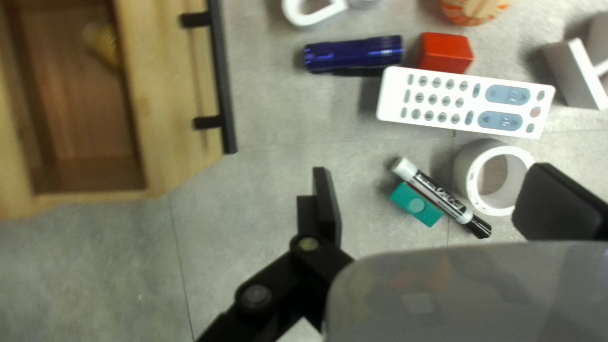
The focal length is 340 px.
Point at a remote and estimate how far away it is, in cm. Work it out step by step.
Location: (465, 113)
Edge pixels: (379, 92), (548, 113)
Size in pixels = √((548 - 379)² + (113 - 92)²) = 170 px
Real size ≈ 15.2 cm
Distance from the camera = focal length · real size / size in pixels = 340 · 15.2 / 170 = 30.4 cm
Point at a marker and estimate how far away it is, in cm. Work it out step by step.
Location: (443, 193)
Edge pixels: (395, 162), (489, 236)
Size in pixels = √((489 - 395)² + (236 - 162)²) = 120 px
Real size ≈ 12.4 cm
Distance from the camera = focal length · real size / size in pixels = 340 · 12.4 / 120 = 35.1 cm
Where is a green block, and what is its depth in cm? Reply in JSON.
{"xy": [416, 205], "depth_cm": 34.0}
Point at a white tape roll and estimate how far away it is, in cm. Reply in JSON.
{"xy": [467, 180], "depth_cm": 31.7}
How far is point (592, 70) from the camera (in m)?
0.279
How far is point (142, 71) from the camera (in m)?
0.235
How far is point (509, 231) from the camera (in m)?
0.358
